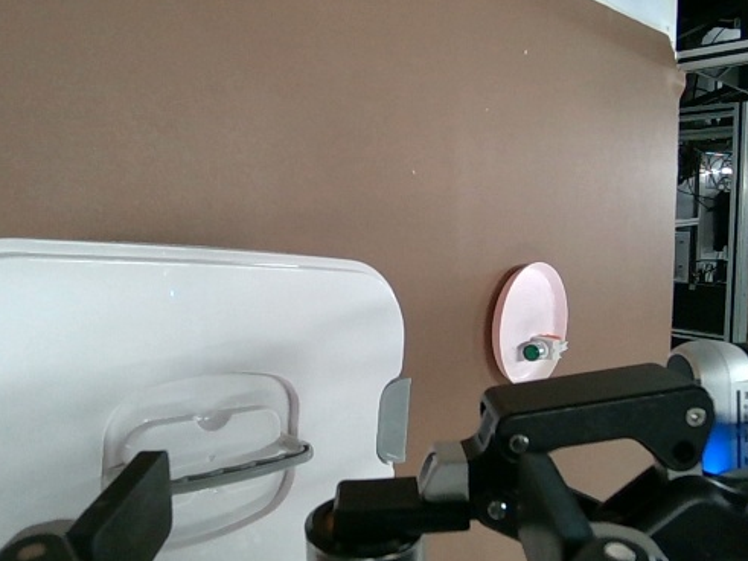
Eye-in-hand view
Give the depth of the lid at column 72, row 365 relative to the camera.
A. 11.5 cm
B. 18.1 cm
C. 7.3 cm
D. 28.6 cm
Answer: D
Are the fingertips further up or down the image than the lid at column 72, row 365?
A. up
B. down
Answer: B
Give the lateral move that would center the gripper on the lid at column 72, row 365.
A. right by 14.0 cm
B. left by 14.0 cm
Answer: B
